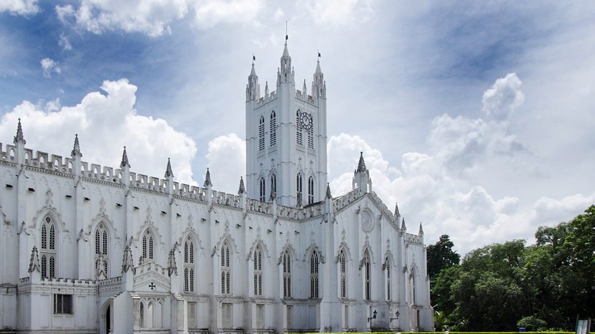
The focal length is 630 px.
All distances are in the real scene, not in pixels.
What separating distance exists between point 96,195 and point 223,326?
15.8m

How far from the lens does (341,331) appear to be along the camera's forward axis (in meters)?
56.7

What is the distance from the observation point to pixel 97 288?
41.6m

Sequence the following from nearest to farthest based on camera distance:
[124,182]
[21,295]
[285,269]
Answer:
[21,295]
[124,182]
[285,269]

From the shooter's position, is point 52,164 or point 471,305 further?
point 471,305

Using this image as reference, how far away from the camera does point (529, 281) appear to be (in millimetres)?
65563

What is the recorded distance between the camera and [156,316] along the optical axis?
42.7m

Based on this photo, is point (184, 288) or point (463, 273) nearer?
point (184, 288)

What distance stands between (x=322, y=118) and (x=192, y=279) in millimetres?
32945

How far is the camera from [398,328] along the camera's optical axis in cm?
6338

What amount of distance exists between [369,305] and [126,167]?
28100 mm

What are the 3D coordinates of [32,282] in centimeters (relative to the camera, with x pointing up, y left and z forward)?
(-717, 1647, 3784)

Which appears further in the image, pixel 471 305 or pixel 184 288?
pixel 471 305

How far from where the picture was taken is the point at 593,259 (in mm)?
60167

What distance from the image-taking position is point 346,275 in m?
60.3

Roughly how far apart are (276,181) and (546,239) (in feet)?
108

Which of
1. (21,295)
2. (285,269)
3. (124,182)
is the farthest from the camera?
(285,269)

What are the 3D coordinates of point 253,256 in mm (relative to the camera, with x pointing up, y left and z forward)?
(-8123, 3966, 56094)

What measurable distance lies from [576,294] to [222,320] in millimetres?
34972

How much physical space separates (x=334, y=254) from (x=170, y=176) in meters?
17.9

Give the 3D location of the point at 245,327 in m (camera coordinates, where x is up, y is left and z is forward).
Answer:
(-13.97, 4.48, 53.61)

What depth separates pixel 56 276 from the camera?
135 feet

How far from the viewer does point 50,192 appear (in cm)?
4197
